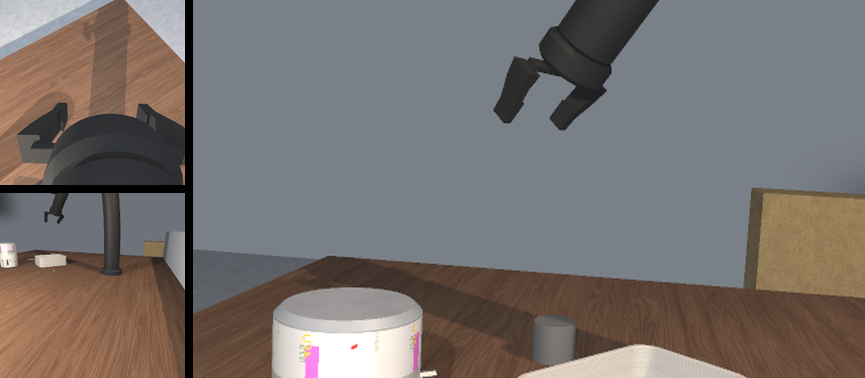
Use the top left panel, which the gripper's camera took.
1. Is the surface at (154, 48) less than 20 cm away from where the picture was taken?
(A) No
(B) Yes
A
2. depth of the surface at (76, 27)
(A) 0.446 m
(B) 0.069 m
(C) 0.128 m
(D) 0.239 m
A
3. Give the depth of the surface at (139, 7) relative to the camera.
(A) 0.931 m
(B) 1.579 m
B
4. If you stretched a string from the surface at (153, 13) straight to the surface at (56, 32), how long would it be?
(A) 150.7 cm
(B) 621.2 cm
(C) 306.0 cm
A
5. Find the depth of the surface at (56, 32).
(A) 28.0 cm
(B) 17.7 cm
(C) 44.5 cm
C
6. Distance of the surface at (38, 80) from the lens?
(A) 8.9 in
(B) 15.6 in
B
